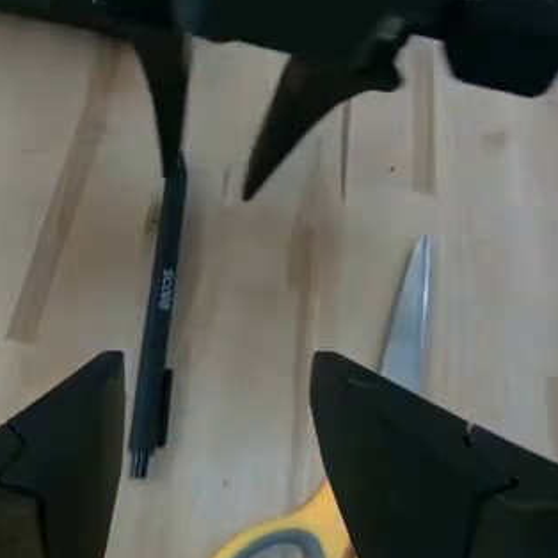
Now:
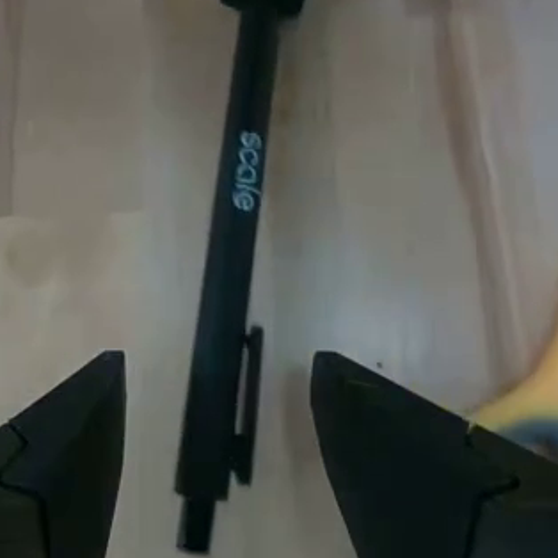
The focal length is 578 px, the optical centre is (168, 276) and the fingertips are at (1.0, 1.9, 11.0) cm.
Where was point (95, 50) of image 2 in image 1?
[107, 257]
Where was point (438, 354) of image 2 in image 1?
[258, 480]
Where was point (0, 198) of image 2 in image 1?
[29, 331]
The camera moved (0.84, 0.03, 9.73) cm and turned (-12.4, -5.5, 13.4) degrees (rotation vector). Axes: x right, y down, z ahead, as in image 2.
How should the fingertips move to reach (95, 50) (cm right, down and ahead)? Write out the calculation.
Match in image 1: (107, 257)
Lens distortion: small
Without the rotation = (107, 257) rotated by (12.4, 5.5, -13.4) degrees = (144, 139)
Parallax in y = 139 − 50 = 89 px
Pixels from centre = 139 − 276 = -137 px
Depth = (focal length × move down − pixels from centre × move ahead) ÷ parallax = (578 × 0.03 − (-137) × 9.73) ÷ 89 = (17.34 − (-1333.01)) ÷ 89 = 1350.35 ÷ 89 = 15.2 cm
Right of the camera = (x − centre x) × depth ÷ focal length = (95 − 168) × 15.2 ÷ 578 = -1.9 cm
Down from the camera = (y − centre y) × depth ÷ focal length = (50 − 276) × 15.2 ÷ 578 = -5.9 cm
Offset = (right, down, depth) − fingertips = (-1.9, -5.9, 15.2) − (1.0, 1.9, 11.0) = (-2.9, -7.8, 4.2) cm
Is that point where the fingertips would close? no
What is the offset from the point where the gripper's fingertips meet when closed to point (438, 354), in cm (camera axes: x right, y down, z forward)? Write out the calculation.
Match in image 1: (258, 480)
Lens distortion: small
Without the rotation = (258, 480) rotated by (12.4, 5.5, -13.4) degrees = (340, 320)
Parallax in x = 340 − 438 = -98 px
Pixels from centre = 340 − 168 = 172 px
Depth = (focal length × move right − pixels from centre × move ahead) ÷ parallax = (578 × 0.84 − 172 × 9.73) ÷ (-98) = (485.52 − 1673.56) ÷ (-98) = -1188.04 ÷ (-98) = 12.1 cm
Right of the camera = (x − centre x) × depth ÷ focal length = (438 − 168) × 12.1 ÷ 578 = 5.7 cm
Down from the camera = (y − centre y) × depth ÷ focal length = (354 − 276) × 12.1 ÷ 578 = 1.6 cm
Offset = (right, down, depth) − fingertips = (5.7, 1.6, 12.1) − (1.0, 1.9, 11.0) = (4.7, -0.3, 1.1) cm
Is that point where the fingertips would close? maybe
